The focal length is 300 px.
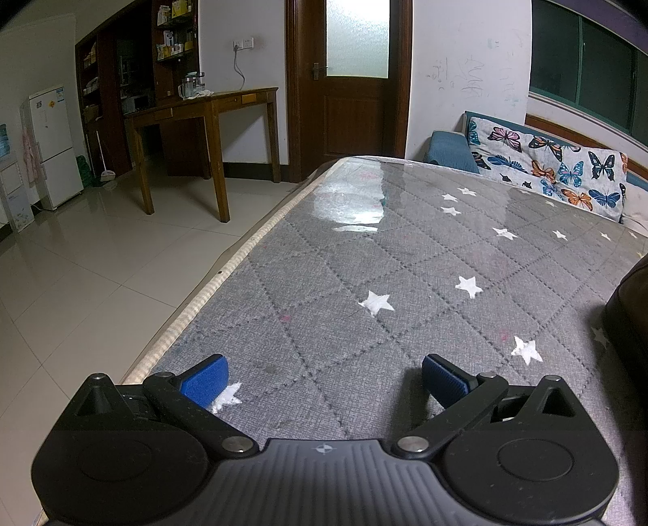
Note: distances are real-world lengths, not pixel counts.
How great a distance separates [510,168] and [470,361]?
1625 millimetres

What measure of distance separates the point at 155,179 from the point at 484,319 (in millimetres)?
3269

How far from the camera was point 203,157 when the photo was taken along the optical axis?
238.5 cm

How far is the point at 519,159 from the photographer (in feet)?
4.303

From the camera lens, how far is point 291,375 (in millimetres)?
164

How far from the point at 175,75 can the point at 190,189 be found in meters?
1.208

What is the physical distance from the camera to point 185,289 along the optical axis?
128.5 cm

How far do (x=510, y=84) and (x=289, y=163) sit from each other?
171.5 cm

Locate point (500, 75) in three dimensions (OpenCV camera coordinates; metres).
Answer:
(1.087, -1.296, 1.289)

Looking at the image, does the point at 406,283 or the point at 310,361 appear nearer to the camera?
the point at 310,361

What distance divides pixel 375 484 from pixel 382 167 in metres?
0.493

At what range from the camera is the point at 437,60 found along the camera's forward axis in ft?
4.578

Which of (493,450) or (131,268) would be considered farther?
(131,268)

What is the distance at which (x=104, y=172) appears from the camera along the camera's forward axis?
2.811m

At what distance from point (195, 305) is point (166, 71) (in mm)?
3045

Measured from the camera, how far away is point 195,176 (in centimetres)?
253.2

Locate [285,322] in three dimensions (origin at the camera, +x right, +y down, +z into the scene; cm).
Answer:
(-2.6, 2.5, 19.7)

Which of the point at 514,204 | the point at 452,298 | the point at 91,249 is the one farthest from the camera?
the point at 91,249

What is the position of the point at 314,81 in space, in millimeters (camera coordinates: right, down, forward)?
(-86, -1530, 1895)

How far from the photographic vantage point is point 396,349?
17.6 cm

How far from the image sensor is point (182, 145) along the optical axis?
236.7 centimetres

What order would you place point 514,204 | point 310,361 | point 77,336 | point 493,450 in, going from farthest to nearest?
point 77,336 > point 514,204 > point 310,361 > point 493,450
